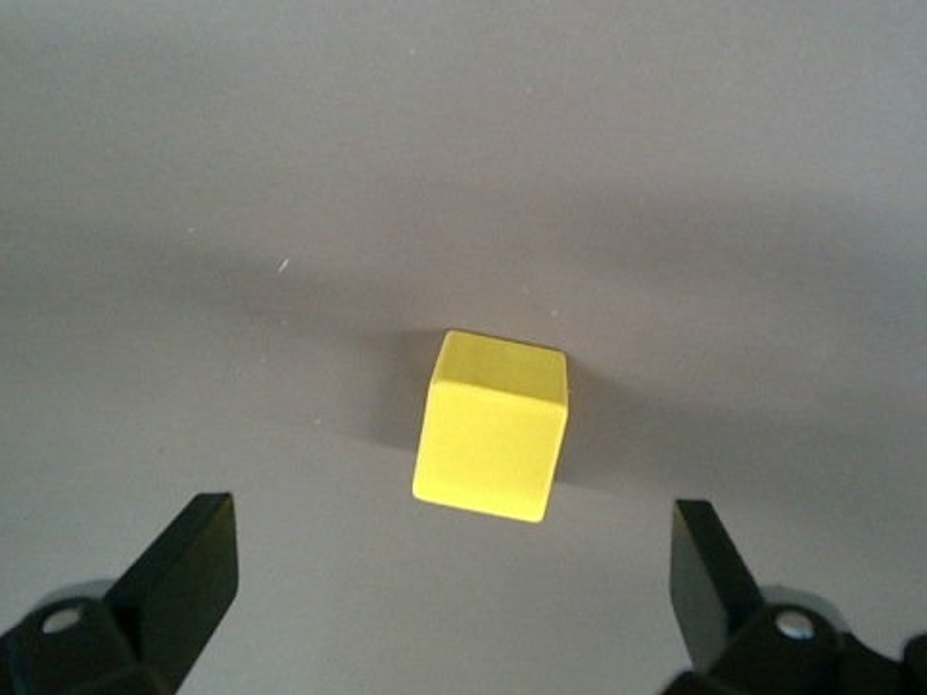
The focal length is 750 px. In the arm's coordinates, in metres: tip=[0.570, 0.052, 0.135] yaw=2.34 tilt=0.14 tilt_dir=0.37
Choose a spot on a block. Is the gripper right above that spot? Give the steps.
Block: pixel (490, 427)
Spot straight below the gripper: (498, 308)
Offset right in the image ≈ 0.000 m
Offset up in the image ≈ -0.028 m
Image right, in the arm's axes = (cos(yaw), sin(yaw)) = (cos(2.34), sin(2.34)) = (-0.696, 0.718)
Image up, in the arm's axes = (-sin(yaw), cos(yaw)) = (-0.718, -0.696)
Move = offset right * image right + offset up * image up = 0.000 * (-0.696, 0.718) + (-0.028) * (-0.718, -0.696) = (0.020, 0.019) m
Target = tip + move = (0.570, 0.052) + (0.020, 0.019) = (0.590, 0.071) m
Length of the move = sqrt(0.020^2 + 0.019^2) = 0.028 m
Lined up (within 0.02 m)? 0.028 >= 0.02, so no
